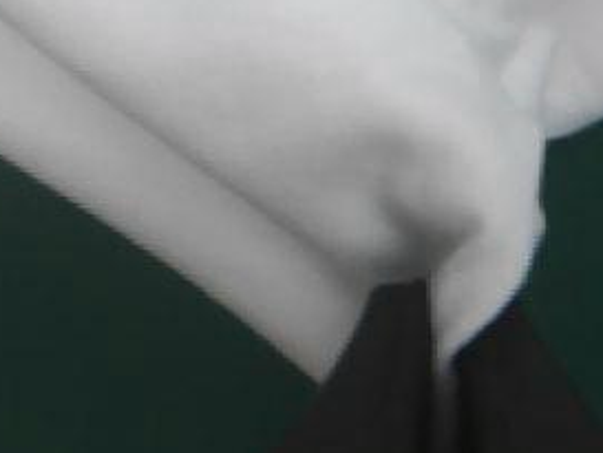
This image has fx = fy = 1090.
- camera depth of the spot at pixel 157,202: 14.8 cm
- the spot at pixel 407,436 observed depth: 9.0 cm
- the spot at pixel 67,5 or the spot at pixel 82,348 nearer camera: the spot at pixel 67,5
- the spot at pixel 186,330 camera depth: 17.6 cm
